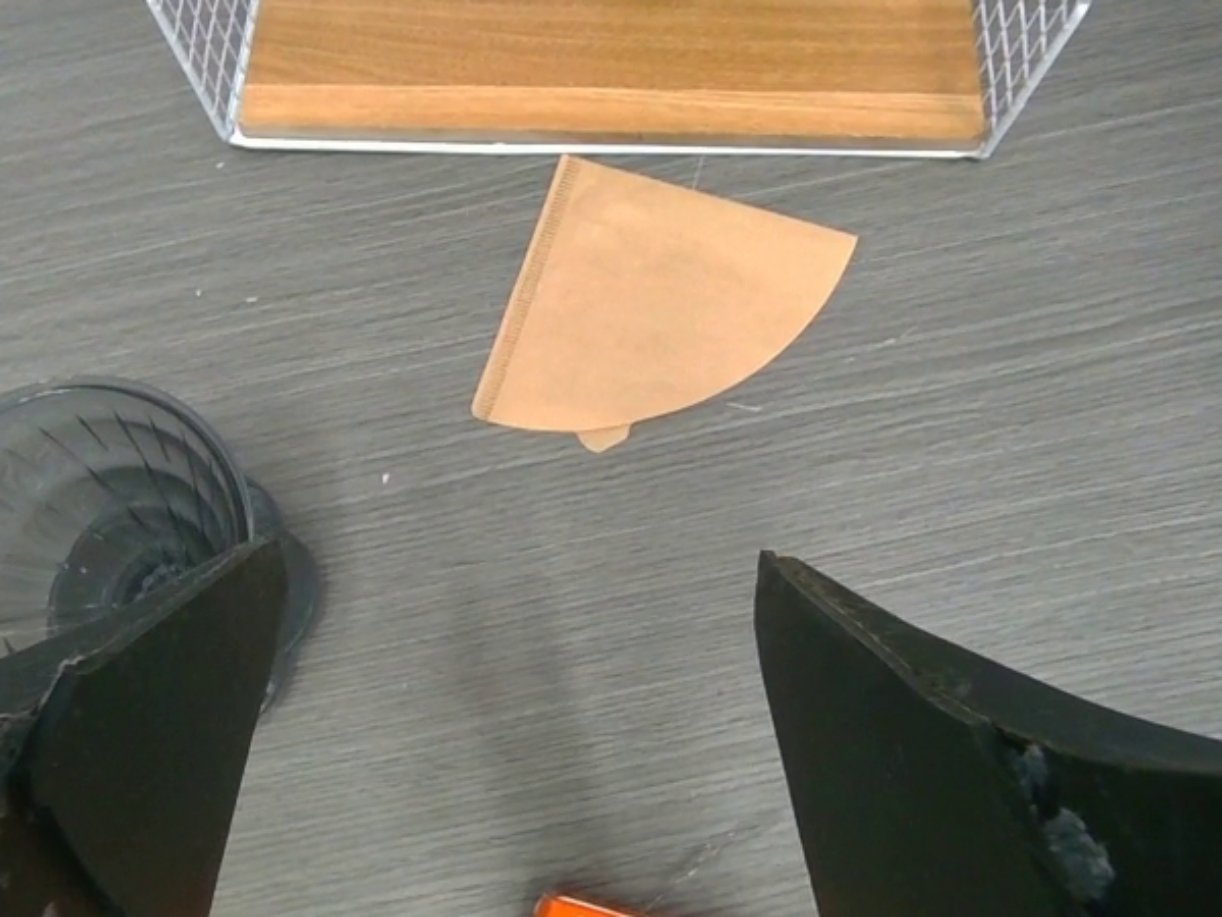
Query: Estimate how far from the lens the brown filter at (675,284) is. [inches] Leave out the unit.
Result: 13.0
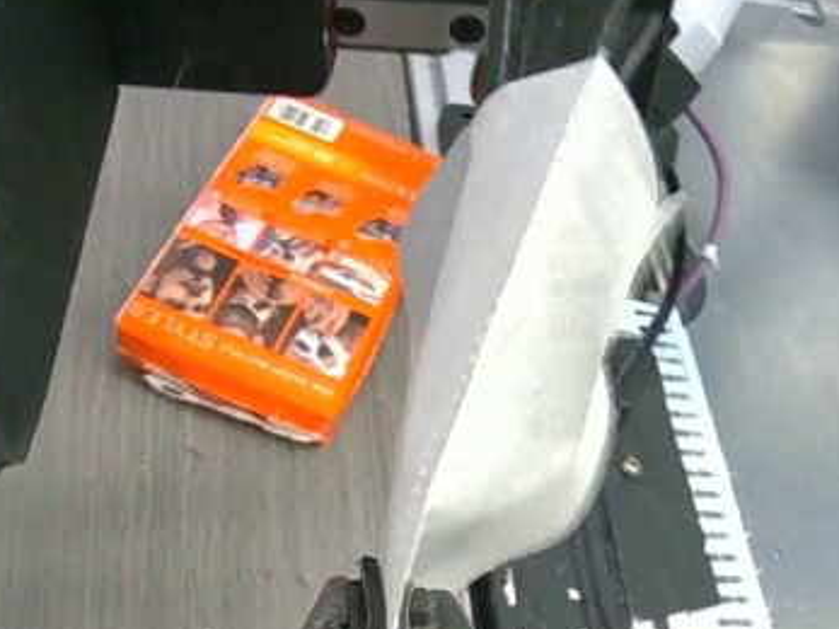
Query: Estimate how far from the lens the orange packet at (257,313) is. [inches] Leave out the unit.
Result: 17.9
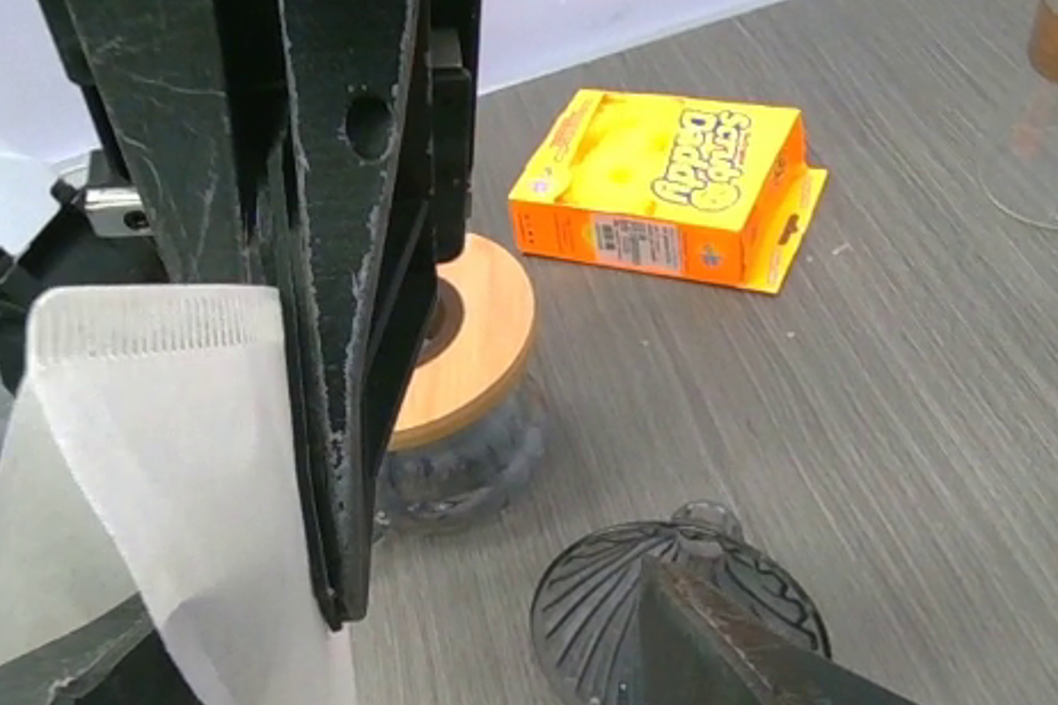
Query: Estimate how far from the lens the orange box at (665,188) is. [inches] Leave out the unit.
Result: 20.8
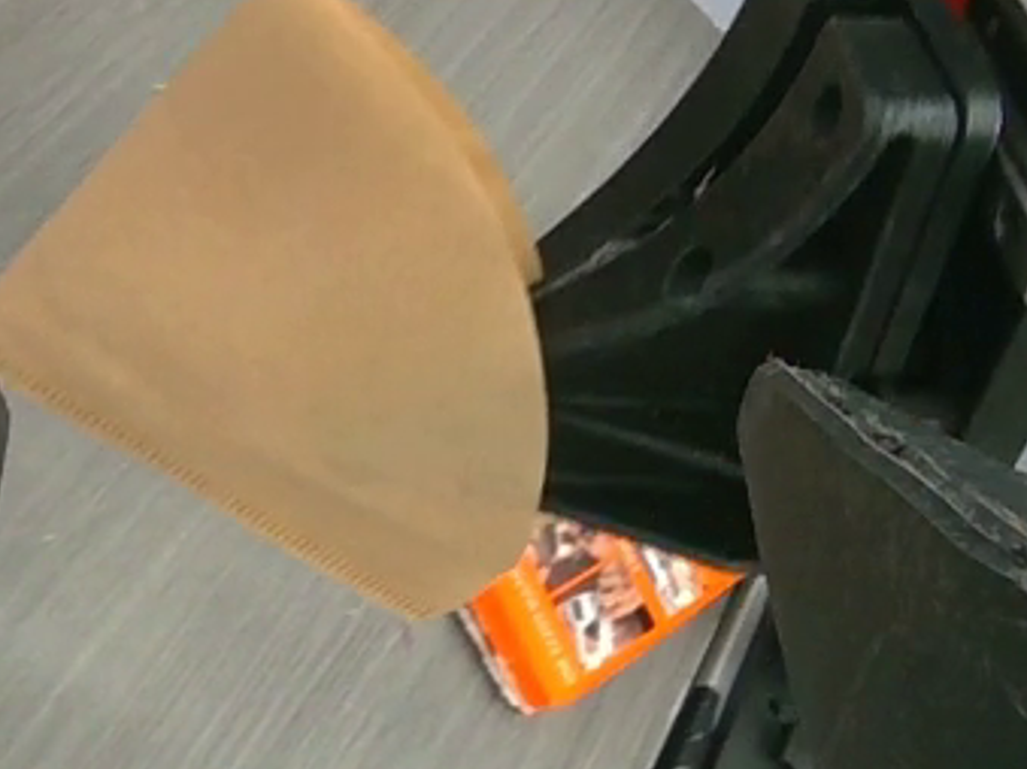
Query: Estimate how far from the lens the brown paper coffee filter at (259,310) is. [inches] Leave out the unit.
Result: 8.3
